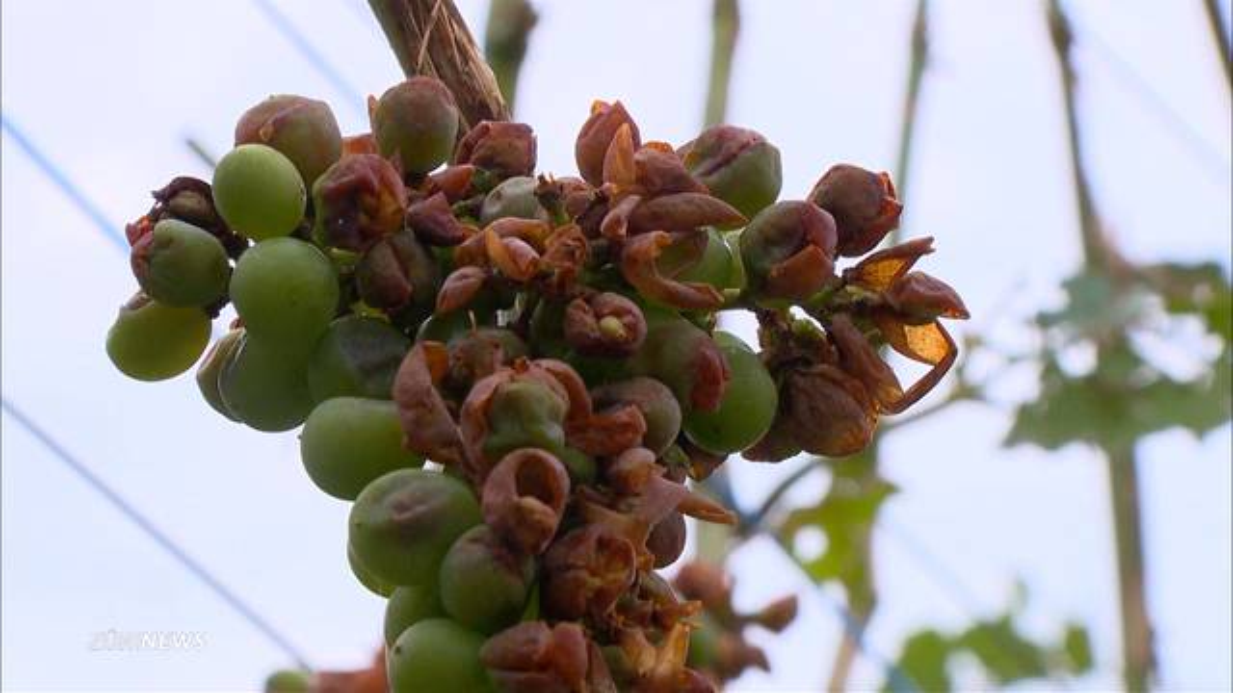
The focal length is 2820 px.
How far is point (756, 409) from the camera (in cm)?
35.0
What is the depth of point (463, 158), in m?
0.36
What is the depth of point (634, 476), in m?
0.33
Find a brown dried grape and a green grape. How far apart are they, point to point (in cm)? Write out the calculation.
Brown dried grape: pixel (788, 251), depth ≈ 35.1 cm
Green grape: pixel (411, 524), depth ≈ 32.8 cm
Gap across the image ≈ 5.6 cm
Depth gap = 35.1 - 32.8 = 2.3 cm
Distance = √(gap across the image² + depth gap²) = √(5.6² + 2.3²) = 6.1 cm
